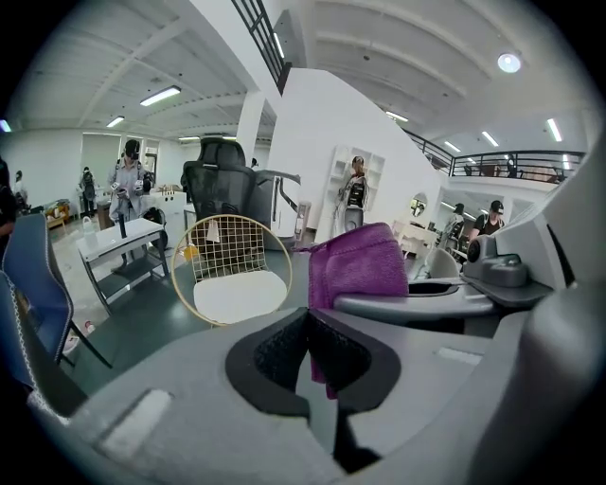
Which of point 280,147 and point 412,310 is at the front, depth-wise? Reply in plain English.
Between point 280,147 and point 412,310, the lens is nearest to point 412,310.

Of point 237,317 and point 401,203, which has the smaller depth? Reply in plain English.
The nearer to the camera, of point 237,317 and point 401,203, is point 237,317.

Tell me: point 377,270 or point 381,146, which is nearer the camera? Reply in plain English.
Of the two, point 377,270 and point 381,146, the one nearest the camera is point 377,270.

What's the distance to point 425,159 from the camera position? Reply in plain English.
Judging by eye, point 425,159 is 2.34 m from the camera.

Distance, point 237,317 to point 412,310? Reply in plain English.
The 3D distance between point 237,317 and point 412,310 comes to 0.58 m.

